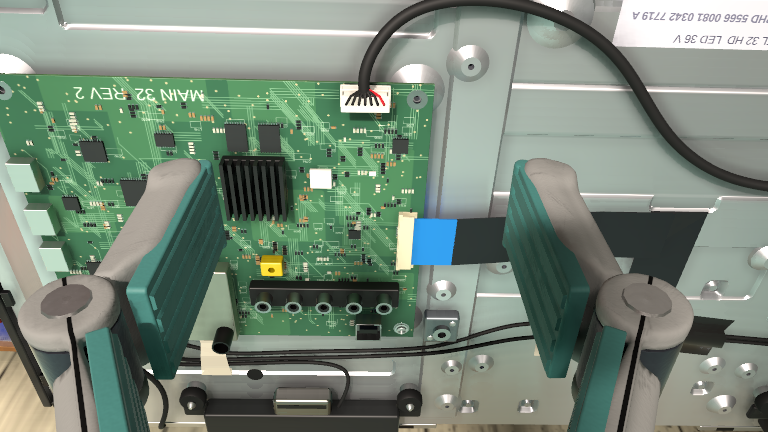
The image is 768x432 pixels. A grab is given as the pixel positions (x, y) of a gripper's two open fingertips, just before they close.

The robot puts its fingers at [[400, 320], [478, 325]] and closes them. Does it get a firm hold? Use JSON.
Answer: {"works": false, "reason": "blocked"}

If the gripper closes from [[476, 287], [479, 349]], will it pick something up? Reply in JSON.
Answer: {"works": false, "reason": "misses"}

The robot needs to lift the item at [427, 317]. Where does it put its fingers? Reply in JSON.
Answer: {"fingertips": [[435, 357], [446, 284]]}

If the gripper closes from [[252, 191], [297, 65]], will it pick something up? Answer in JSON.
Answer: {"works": false, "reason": "finger_hits_object"}

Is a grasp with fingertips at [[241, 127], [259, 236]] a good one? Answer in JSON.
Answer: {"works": true}

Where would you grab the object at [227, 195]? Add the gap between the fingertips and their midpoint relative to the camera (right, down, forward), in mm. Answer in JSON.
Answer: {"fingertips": [[201, 185], [310, 186]], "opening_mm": 50, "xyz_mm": [-59, -14, 275]}

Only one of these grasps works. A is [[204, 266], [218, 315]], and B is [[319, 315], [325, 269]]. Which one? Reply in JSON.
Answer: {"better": "B", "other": "misses"}

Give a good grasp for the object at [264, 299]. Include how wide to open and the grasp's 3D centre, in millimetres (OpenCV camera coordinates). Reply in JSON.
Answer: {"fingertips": [[323, 267], [326, 316]], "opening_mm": 35, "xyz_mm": [-31, 41, 314]}

